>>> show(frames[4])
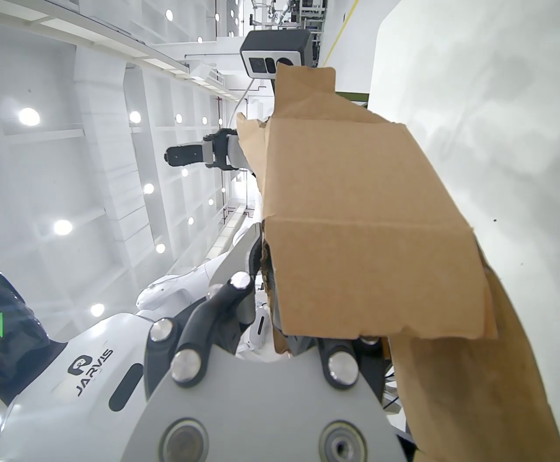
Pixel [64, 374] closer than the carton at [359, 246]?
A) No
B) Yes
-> A
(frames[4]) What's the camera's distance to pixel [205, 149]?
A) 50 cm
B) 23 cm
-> B
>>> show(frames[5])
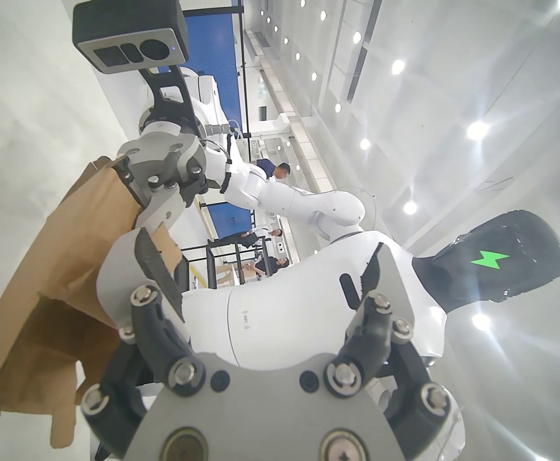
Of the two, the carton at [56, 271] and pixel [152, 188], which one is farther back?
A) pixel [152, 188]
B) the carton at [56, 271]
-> A
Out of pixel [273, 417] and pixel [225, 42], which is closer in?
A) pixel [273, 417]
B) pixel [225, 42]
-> A
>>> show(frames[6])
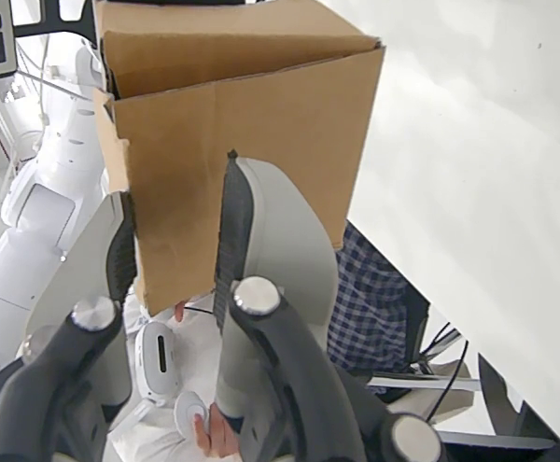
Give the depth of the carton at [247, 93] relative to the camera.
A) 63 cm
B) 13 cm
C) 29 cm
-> B
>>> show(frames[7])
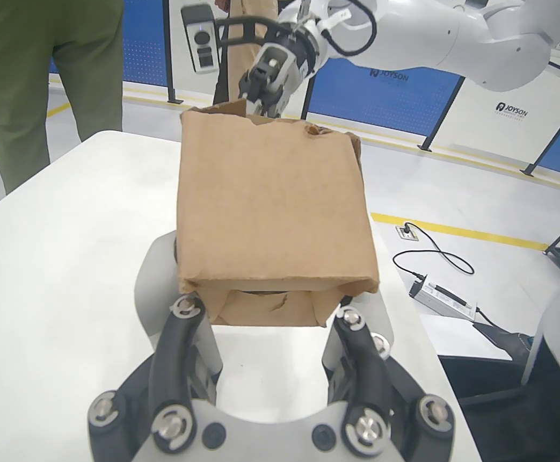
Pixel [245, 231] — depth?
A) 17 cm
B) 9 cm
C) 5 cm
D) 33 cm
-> B
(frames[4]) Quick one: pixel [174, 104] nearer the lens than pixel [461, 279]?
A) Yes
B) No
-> B
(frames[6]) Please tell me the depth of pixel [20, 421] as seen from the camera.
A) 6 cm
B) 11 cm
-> A
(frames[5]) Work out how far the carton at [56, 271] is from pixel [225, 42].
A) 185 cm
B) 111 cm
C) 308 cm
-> C
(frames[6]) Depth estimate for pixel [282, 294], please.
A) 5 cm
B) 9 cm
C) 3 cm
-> B
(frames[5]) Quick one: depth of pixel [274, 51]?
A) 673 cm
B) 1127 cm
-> A
